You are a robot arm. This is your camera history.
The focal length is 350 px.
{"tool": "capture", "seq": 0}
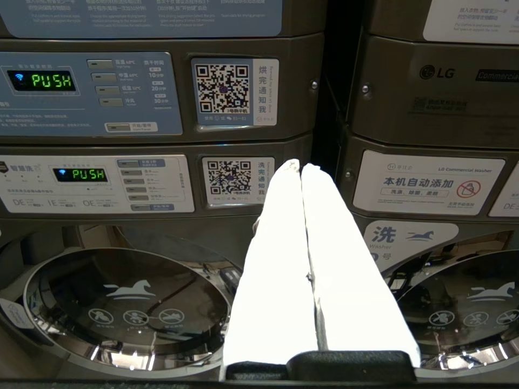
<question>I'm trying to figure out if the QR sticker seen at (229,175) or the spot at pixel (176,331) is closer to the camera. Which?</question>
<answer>It looks like the QR sticker seen at (229,175) is nearer.</answer>
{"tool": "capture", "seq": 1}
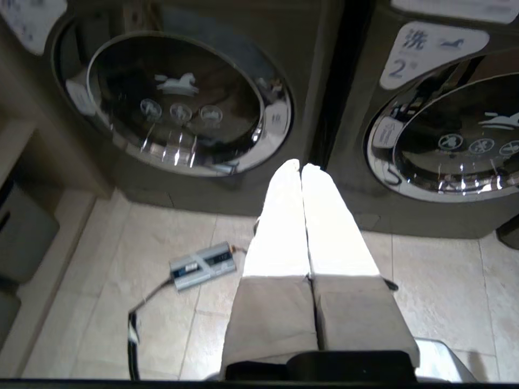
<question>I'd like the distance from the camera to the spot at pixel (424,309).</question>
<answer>It's about 120.2 cm away.</answer>
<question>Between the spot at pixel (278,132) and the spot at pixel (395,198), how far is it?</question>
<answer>About 45.4 cm, straight-line.</answer>
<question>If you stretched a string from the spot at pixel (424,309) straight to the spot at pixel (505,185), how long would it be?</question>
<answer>My estimate is 49.6 cm.</answer>
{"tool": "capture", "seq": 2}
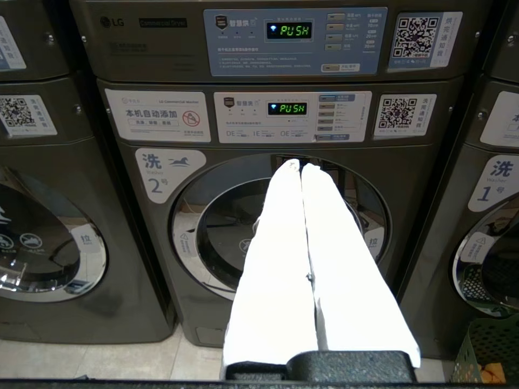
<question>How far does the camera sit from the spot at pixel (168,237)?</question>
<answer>That's 90.7 cm.</answer>
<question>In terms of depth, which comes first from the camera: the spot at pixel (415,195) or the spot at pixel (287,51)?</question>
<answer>Going with the spot at pixel (287,51).</answer>
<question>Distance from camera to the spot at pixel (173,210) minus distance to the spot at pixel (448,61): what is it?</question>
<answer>It's 25.4 cm farther away.</answer>
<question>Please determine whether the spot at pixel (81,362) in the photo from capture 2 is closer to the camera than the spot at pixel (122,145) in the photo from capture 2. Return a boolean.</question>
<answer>false</answer>
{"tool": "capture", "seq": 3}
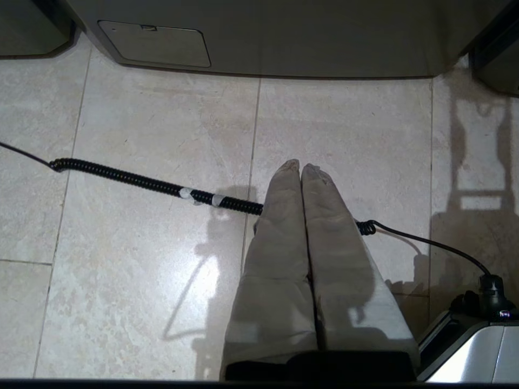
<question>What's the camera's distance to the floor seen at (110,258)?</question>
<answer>Approximately 64.2 cm.</answer>
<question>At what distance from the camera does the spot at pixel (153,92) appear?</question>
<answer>I'd say 68.6 cm.</answer>
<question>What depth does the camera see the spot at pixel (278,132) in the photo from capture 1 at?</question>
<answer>Roughly 88.4 cm from the viewpoint.</answer>
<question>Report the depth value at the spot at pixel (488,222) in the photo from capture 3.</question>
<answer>It's about 63.7 cm away.</answer>
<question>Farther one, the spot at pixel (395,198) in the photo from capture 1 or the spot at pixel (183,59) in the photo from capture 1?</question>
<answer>The spot at pixel (395,198) in the photo from capture 1, by depth.</answer>
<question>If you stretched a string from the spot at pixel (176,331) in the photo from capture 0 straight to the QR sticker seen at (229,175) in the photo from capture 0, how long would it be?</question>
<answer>Around 46.1 cm.</answer>
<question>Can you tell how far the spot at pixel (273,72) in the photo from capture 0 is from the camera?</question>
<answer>The depth is 41.2 cm.</answer>
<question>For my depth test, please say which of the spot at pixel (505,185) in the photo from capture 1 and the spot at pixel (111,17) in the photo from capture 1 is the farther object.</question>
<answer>I think the spot at pixel (505,185) in the photo from capture 1.</answer>
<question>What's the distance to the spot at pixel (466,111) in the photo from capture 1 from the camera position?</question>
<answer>Estimated at 75.9 cm.</answer>
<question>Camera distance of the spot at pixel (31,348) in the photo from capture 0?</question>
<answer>Approximately 87.6 cm.</answer>
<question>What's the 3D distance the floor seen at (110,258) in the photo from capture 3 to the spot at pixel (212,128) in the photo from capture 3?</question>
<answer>Best guess: 29.9 cm.</answer>
